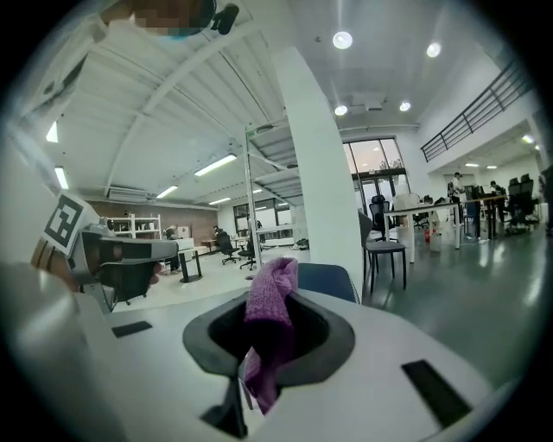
Check whether the distance from the camera to the surface at (183, 160) is below 130 centimetres. Answer: no
From where the camera stands, is the blue chair at pixel (326, 277) or the surface at (347, 126) closer? Use a full sentence. Answer: Measured from the camera, the closer of the blue chair at pixel (326, 277) and the surface at (347, 126) is the blue chair at pixel (326, 277).
How far away does the surface at (174, 152) sit from the point where this was shot in cm? Use a full sentence. Answer: Relative to the camera, the surface at (174, 152) sits at a depth of 224 centimetres.
